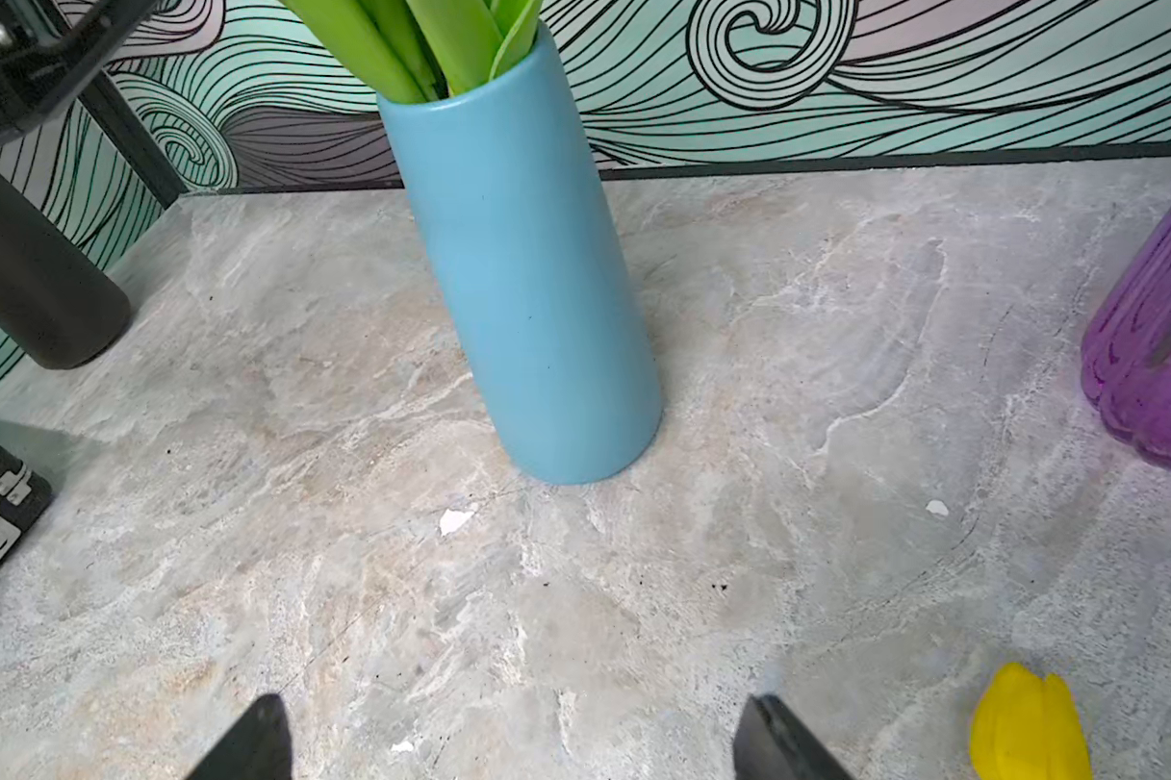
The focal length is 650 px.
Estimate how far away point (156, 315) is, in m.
0.651
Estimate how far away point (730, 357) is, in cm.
40.6
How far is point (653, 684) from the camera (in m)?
0.300
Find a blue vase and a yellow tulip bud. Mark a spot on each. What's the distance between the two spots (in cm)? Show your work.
Blue vase: pixel (497, 167), depth ≈ 24.7 cm
Yellow tulip bud: pixel (1030, 757), depth ≈ 22.5 cm
Difference across the image ≈ 27.1 cm
Depth difference = 24.7 − 22.5 = 2.2 cm
Total distance = √(difference across the image² + depth difference²) = √(27.1² + 2.2²) = 27.2 cm
